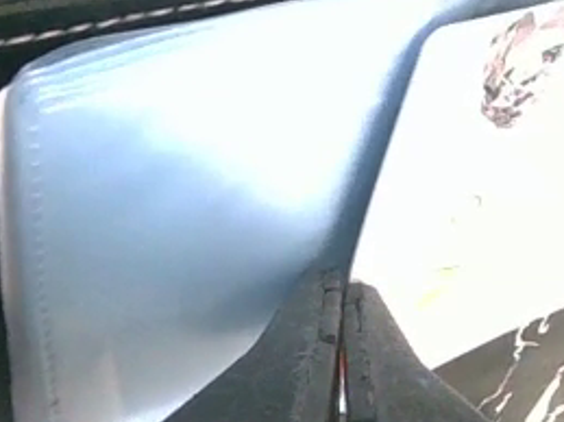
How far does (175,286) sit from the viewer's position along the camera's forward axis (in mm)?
128

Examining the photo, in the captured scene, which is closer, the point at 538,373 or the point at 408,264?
the point at 408,264

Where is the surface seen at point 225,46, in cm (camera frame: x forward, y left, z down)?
(10.5, 0.6, -1.8)

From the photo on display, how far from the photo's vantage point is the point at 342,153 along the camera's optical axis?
0.129 metres

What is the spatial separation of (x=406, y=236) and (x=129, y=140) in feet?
0.192

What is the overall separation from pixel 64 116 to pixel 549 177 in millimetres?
95

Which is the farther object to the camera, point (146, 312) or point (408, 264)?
point (408, 264)

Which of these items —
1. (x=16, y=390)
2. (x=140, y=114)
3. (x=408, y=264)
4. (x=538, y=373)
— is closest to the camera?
(x=140, y=114)

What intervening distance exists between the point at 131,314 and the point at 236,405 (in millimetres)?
37

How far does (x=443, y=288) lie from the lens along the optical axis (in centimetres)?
17.0

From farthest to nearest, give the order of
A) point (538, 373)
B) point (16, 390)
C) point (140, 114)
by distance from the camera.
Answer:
point (538, 373)
point (16, 390)
point (140, 114)

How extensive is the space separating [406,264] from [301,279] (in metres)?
0.023

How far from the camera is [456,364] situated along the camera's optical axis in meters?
0.220

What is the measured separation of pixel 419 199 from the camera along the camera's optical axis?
0.145 metres

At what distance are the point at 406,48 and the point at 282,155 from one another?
0.021 meters

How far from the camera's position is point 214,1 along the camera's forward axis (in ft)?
0.333

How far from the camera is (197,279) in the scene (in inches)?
5.12

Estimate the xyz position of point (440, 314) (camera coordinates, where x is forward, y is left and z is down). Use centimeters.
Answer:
(17.6, -3.0, 1.9)

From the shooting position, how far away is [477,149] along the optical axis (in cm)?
14.5

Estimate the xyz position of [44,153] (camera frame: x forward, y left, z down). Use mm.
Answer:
(102, 25, -6)

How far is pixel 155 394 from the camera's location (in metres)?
0.143

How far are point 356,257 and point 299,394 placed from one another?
0.179 ft

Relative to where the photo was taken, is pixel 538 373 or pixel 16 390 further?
pixel 538 373
